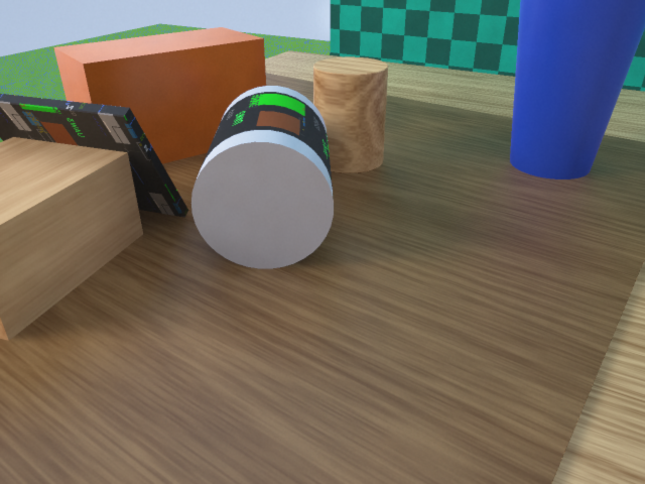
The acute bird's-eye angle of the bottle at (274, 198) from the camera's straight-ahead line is 1°.
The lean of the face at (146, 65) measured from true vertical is 0°.
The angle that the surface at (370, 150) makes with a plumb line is 0°.
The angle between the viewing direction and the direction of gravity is 60°.
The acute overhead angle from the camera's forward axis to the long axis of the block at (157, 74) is 52°.
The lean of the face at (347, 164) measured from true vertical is 0°.
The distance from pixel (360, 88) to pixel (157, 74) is 127mm.
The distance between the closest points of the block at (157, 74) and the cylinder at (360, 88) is 51mm.
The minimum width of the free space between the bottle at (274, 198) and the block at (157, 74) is 40mm.
